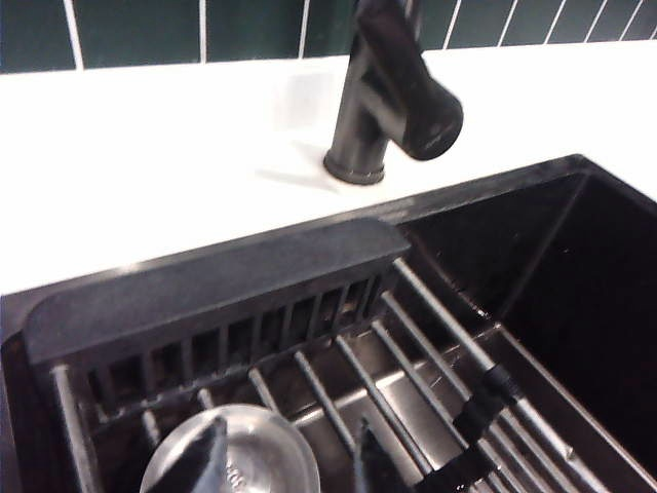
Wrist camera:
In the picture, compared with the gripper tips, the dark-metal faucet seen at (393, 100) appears higher.
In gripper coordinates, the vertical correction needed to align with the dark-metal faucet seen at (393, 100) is 2.4 cm up.
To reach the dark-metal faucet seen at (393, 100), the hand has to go right.
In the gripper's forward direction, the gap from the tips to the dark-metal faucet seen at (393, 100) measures 21.1 cm.
